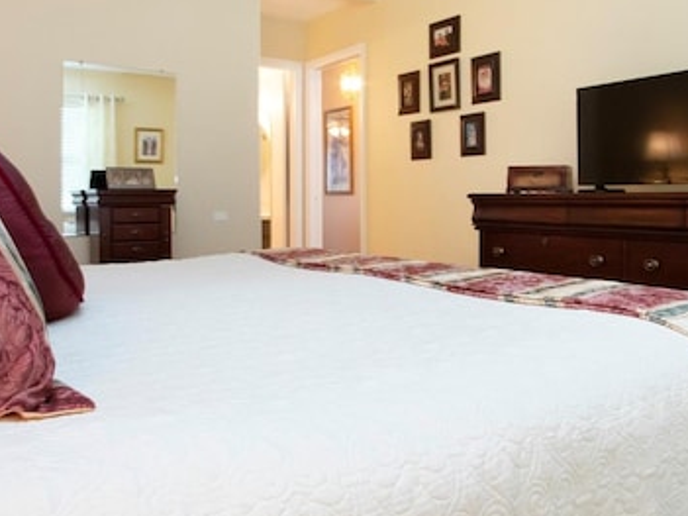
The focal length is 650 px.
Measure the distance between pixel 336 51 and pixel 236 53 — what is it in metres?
1.38

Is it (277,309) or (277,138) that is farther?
(277,138)

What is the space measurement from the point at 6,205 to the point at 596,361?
1.16 meters

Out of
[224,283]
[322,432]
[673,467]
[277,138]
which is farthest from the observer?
[277,138]

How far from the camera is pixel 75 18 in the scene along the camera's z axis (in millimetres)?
4174

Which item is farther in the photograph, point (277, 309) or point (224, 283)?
point (224, 283)

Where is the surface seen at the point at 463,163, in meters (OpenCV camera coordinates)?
(0.86, -0.68, 4.65)

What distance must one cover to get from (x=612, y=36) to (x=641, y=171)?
90 cm

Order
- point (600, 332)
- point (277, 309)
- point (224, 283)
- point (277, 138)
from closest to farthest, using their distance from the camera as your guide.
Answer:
1. point (600, 332)
2. point (277, 309)
3. point (224, 283)
4. point (277, 138)

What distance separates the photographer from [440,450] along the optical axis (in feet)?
2.56

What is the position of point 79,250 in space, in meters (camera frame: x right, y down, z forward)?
(-1.73, -0.05, 4.26)

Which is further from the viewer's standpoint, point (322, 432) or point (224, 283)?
point (224, 283)

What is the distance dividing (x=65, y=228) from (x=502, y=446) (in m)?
3.94

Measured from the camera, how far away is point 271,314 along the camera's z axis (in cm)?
146

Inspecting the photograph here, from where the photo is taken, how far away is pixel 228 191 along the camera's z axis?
4.81m

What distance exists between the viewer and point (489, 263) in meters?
3.59

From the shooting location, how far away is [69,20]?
4.15 m

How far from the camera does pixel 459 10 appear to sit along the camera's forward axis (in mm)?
4595

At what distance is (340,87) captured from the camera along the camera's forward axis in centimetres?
597

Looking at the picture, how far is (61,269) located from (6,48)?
3199mm

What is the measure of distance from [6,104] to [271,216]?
3.04m

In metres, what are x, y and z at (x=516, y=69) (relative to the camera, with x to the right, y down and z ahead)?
(1.12, -1.22, 4.18)

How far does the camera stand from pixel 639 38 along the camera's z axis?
3455 millimetres
